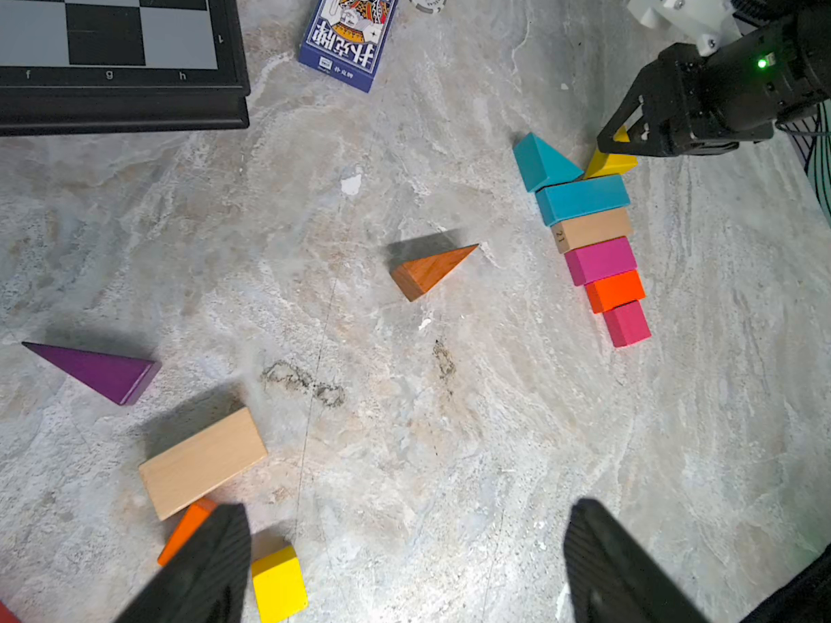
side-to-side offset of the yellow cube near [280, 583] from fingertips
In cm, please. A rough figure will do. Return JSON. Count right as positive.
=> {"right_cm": -7}
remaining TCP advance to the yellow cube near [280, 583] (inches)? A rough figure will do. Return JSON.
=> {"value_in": 3}
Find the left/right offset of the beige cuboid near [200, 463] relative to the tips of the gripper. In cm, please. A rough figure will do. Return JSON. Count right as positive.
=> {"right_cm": -11}
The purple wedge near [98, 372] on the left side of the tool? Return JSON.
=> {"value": true}
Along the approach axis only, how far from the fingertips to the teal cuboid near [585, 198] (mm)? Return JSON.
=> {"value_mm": 317}
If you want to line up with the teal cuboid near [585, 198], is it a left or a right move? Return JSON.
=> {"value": "right"}
